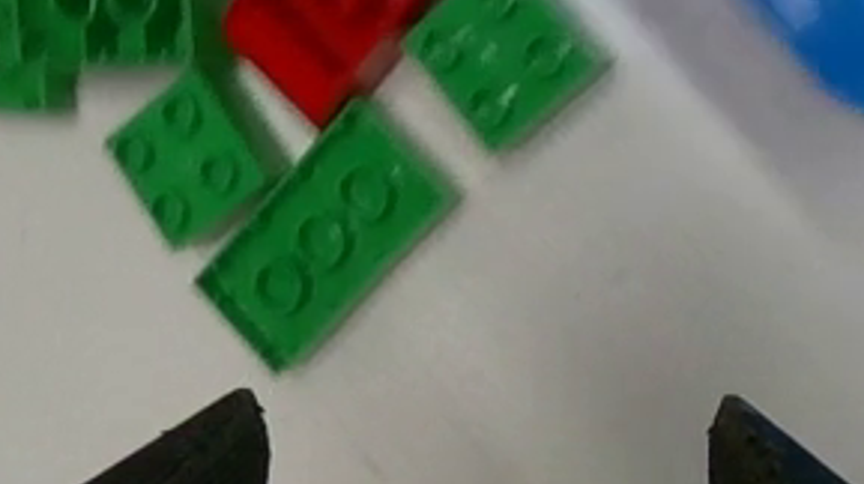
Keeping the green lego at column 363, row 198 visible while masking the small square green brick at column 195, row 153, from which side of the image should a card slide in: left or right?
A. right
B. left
B.

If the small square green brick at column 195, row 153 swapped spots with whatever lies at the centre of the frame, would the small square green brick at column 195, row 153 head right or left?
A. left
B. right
B.

